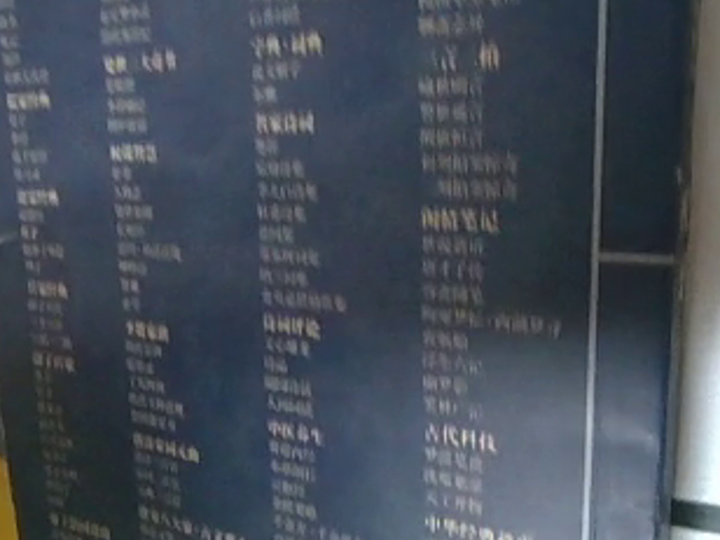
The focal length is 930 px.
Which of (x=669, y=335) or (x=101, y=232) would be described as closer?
(x=669, y=335)

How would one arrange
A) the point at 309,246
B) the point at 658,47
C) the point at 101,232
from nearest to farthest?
the point at 658,47 < the point at 309,246 < the point at 101,232

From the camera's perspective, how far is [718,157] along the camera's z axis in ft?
0.362

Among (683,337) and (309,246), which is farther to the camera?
(309,246)

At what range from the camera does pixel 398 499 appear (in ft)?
0.441

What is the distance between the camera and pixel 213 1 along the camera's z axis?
140 millimetres

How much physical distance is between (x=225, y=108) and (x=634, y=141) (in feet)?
0.205

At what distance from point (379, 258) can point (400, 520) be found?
0.128ft

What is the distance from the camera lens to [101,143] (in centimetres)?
15.7

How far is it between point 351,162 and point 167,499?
72mm

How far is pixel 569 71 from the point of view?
0.111 m

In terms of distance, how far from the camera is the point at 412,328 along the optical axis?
5.06 inches

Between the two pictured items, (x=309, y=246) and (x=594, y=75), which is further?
(x=309, y=246)

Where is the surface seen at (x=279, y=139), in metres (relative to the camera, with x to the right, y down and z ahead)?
(-0.012, -0.019, 0.137)

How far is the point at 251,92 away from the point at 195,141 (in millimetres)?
14

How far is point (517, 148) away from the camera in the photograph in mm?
116

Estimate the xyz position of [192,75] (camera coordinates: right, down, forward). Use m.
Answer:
(-0.026, -0.030, 0.145)

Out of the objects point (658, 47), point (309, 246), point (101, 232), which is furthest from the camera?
point (101, 232)

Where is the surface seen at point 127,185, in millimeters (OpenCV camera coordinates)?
(-39, -14, 156)

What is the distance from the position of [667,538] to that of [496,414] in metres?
0.028

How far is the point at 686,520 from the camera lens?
11.8 cm

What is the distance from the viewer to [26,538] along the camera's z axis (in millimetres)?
187
